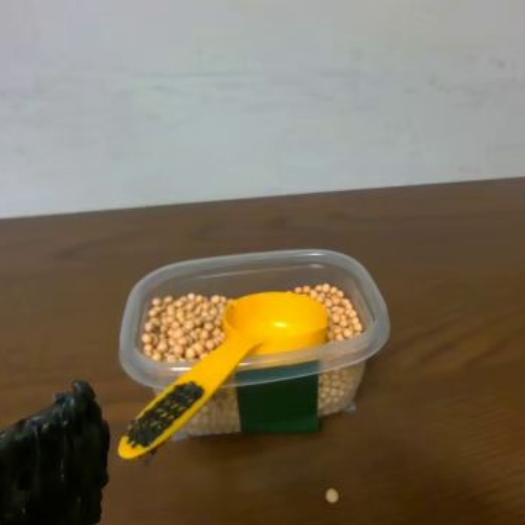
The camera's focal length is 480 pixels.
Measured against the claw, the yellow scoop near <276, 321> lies left.
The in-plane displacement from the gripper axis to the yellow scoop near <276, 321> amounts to 1.4 inches left and 3.6 inches down.
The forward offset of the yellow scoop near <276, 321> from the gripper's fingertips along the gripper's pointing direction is 7.5 inches.
